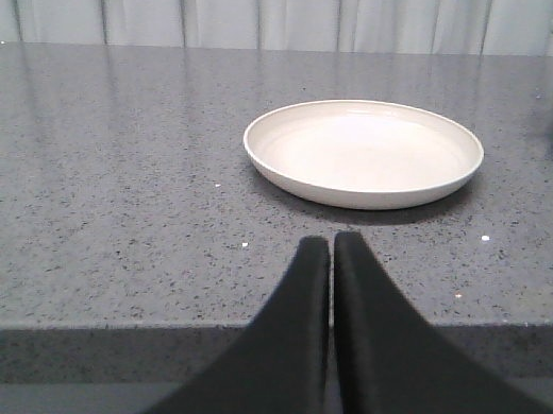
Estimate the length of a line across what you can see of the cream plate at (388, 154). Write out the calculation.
True size ≈ 18.5 cm
Edge pixels: (247, 154), (484, 154)
Apparent size = 484 − 247 = 237 px
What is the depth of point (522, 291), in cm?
30.8
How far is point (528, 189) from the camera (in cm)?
42.6
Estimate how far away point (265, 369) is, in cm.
6.8
